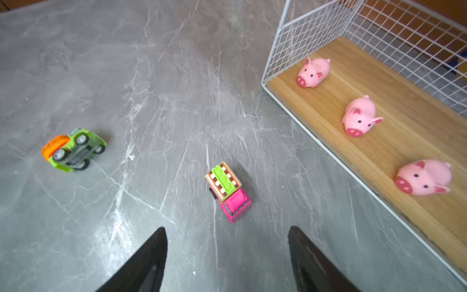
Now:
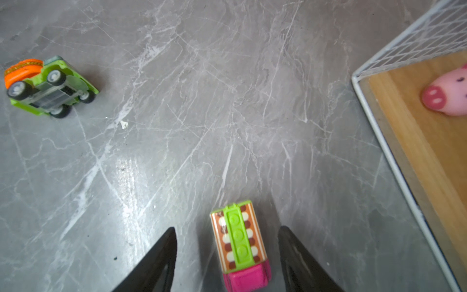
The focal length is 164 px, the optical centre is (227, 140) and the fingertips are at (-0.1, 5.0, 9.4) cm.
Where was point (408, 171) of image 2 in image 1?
[304, 121]
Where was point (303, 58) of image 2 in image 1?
[232, 83]
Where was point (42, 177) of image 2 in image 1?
[82, 212]
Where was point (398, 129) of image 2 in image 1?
[292, 102]
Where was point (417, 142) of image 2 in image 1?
[303, 105]
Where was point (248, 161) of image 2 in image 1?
[219, 149]
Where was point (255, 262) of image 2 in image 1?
[236, 187]
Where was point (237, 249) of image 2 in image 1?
[224, 185]
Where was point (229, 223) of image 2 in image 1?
[216, 175]
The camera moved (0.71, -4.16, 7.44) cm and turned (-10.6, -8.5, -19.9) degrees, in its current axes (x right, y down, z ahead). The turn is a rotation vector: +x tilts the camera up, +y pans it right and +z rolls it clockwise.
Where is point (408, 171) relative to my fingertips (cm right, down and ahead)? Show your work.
Same point in image 1: (304, 121)
Lens distortion: small
Without the rotation = (304, 121) rotated by (10.6, 8.5, 19.9) degrees = (346, 122)
Shift in x = 346 − 408 = -62 px
Pixels from centre = 346 − 227 = 119 px
Depth = (focal length × move right − pixels from centre × move ahead) / shift = (164 × 0.71 − 119 × 7.44) / (-62) = (116.44 − 885.36) / (-62) = -768.92 / (-62) = 12.4 cm
Right of the camera = (x − centre x) × depth / focal length = (408 − 227) × 12.4 / 164 = 13.7 cm
Down from the camera = (y − centre y) × depth / focal length = (171 − 140) × 12.4 / 164 = 2.3 cm
From the fingertips = (right, down, depth) − fingertips = (13.7, 2.3, 12.4) − (-0.1, 5.0, 9.4) = (13.8, -2.7, 3.0) cm
Between the fingers? no
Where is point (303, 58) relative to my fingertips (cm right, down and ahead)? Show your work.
Same point in image 1: (232, 83)
Lens distortion: small, but non-square pixels can throw off triangulation
Depth ≈ 15.6 cm
Right of the camera ≈ 7.2 cm
Down from the camera ≈ -7.3 cm
From the fingertips = (right, down, depth) − fingertips = (7.2, -7.3, 15.6) − (-0.1, 5.0, 9.4) = (7.3, -12.3, 6.2) cm
Between the fingers? no
